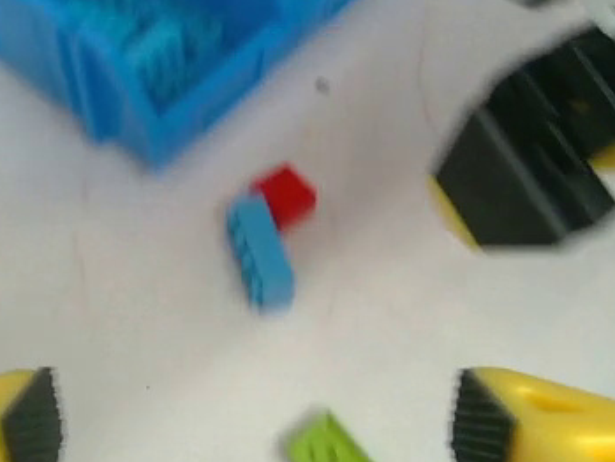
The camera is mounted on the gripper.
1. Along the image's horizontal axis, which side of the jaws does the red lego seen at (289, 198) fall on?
right
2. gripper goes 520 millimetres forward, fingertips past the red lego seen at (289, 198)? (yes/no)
yes
